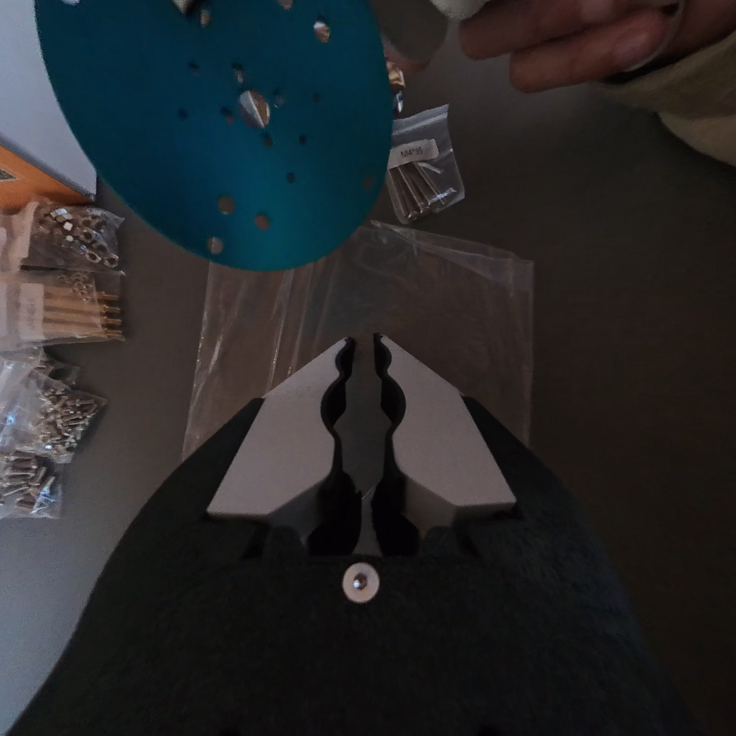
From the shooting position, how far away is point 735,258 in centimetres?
15.8

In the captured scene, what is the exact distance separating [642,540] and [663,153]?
7.84 inches

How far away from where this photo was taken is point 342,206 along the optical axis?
0.321 feet

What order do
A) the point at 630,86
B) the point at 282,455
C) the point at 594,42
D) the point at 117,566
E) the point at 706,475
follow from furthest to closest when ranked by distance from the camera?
the point at 706,475, the point at 630,86, the point at 594,42, the point at 282,455, the point at 117,566

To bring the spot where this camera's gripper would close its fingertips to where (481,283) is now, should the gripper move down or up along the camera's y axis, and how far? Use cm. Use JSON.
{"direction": "up", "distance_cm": 3.0}

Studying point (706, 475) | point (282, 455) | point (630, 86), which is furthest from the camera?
point (706, 475)

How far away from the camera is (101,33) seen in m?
0.064

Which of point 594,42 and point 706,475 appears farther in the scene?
point 706,475

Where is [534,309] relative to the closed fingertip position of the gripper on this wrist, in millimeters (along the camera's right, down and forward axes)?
(87, -16, 8)

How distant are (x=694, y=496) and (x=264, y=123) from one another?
239mm

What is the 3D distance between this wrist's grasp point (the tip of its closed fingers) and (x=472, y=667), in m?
0.125

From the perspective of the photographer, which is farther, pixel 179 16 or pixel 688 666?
pixel 688 666

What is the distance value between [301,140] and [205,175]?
2.8 centimetres

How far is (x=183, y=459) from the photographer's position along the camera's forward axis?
0.161 meters

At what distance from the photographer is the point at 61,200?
16.6cm

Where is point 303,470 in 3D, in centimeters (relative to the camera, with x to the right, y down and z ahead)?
(-1.5, 2.4, 7.3)

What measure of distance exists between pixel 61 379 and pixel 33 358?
1.5cm

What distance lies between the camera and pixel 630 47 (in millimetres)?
102

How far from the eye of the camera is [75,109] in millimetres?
67

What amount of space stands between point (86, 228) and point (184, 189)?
13.0cm

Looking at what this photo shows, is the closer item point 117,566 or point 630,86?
point 117,566

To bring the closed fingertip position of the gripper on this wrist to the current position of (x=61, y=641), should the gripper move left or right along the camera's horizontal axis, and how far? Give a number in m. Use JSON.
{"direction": "left", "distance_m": 0.158}

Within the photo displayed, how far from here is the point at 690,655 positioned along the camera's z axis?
0.148 metres

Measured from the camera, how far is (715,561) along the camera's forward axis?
0.150 metres

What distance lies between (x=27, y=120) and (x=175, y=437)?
15.8cm

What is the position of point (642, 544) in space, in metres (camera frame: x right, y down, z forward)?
(0.135, 0.087, 0.152)

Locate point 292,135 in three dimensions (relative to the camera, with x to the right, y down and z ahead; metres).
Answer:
(-0.021, -0.064, 0.085)
